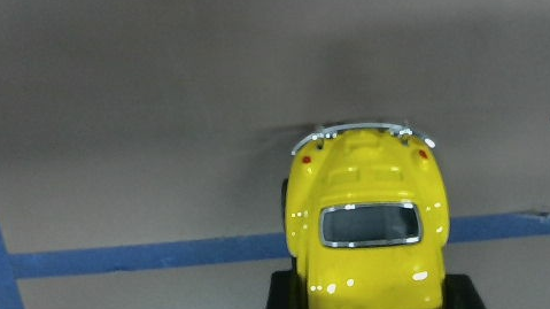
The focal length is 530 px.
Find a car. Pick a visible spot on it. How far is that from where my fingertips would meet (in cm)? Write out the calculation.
Where the fingertips would meet: at (369, 305), depth ≈ 16.0 cm
Car: at (366, 209), depth ≈ 14.2 cm
Ahead = object depth - fingertip depth = 14.2 - 16.0 = -1.8 cm
Right of the fingertips ≈ -0.2 cm
Down from the fingertips ≈ -3.2 cm
Distance = sqrt(ahead^2 + right^2 + down^2) = sqrt((-1.8)^2 + (-0.2)^2 + (-3.2)^2) = 3.7 cm
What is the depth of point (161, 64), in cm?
16.6
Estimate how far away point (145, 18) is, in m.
0.162
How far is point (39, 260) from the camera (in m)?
0.186
